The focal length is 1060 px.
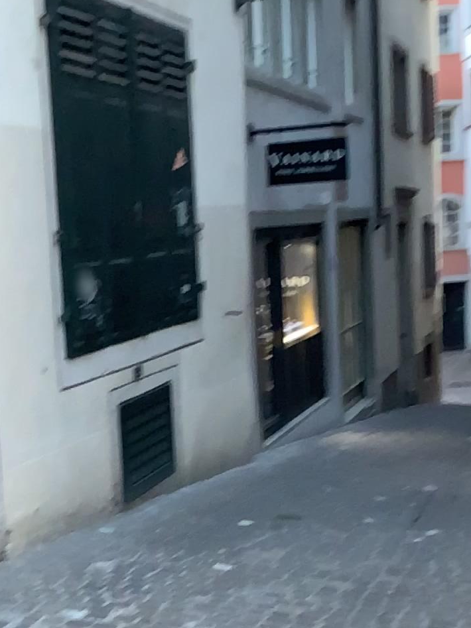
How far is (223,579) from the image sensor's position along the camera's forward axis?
4.61 meters

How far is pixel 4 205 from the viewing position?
496 centimetres

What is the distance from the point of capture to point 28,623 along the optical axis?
396cm

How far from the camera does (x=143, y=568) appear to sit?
4757 mm
